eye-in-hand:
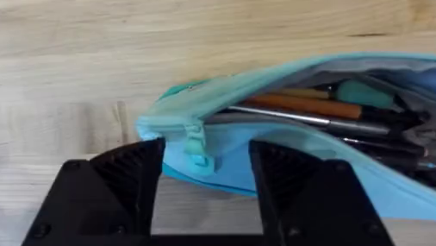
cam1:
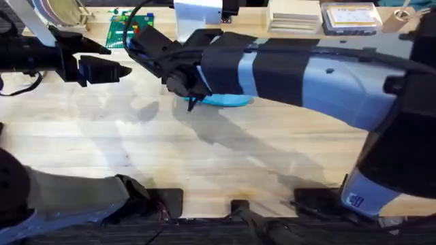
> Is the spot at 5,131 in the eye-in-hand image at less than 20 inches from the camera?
yes
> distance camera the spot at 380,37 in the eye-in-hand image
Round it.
11 inches
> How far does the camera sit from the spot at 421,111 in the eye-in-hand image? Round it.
9 inches
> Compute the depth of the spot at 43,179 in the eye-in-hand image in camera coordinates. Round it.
11 inches
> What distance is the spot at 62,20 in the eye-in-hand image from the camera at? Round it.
11 inches
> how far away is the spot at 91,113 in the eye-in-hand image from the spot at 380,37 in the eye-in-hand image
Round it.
10 inches
